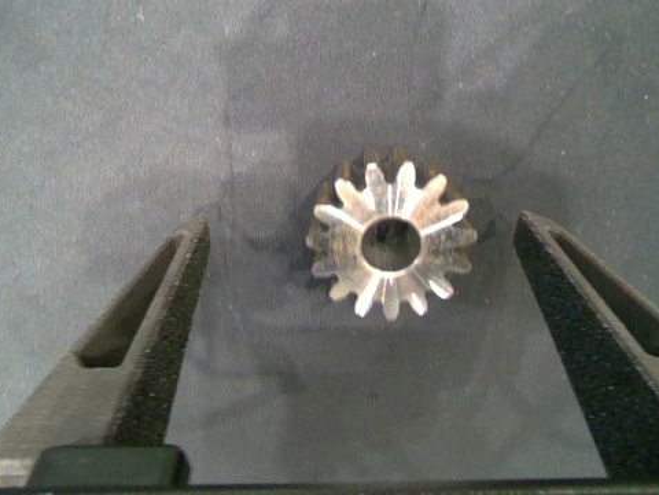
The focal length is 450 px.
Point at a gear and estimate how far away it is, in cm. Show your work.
Position in the image: (412, 239)
Endpoints: (308, 240), (475, 240)
Size in pixels = 475 - 308 = 167 px
Actual size: about 4.1 cm
Depth = focal length * actual size / size in pixels = 450 * 4.1 / 167 = 11.0 cm
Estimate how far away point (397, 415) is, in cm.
16.0
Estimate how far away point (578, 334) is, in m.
0.091
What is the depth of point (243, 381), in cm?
15.9
